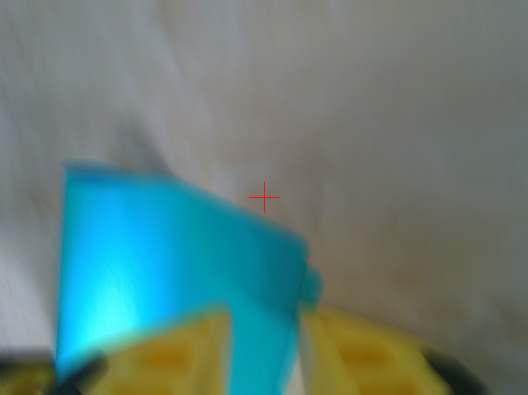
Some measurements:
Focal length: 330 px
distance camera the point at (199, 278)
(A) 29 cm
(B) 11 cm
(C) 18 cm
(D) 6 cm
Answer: B
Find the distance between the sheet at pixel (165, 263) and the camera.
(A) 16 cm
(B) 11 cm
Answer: B
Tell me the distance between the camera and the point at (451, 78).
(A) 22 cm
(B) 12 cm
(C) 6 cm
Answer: C
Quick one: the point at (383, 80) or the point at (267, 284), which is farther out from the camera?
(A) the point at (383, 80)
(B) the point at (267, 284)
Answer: B
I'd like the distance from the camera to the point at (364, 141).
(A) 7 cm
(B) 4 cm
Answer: A
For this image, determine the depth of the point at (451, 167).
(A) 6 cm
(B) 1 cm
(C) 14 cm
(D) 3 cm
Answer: A
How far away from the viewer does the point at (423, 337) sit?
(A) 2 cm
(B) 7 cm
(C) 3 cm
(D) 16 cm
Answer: B
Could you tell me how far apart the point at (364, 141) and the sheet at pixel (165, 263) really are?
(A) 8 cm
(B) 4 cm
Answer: A
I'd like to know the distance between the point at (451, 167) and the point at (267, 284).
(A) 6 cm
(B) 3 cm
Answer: A
